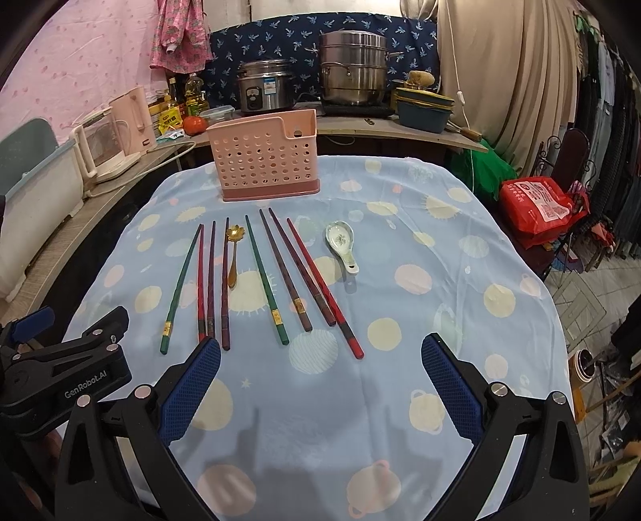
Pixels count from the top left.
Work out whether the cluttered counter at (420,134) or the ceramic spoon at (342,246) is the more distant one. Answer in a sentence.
Comparing the ceramic spoon at (342,246) and the cluttered counter at (420,134), the more distant object is the cluttered counter.

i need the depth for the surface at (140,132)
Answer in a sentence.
The distance between the lens and the surface at (140,132) is 55.0 cm.

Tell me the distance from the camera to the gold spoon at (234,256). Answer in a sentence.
From the viewpoint of this photo, the gold spoon at (234,256) is 32.2 cm away.

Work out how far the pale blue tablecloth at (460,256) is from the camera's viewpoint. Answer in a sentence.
The estimated depth of the pale blue tablecloth at (460,256) from the camera is 30.0 cm.

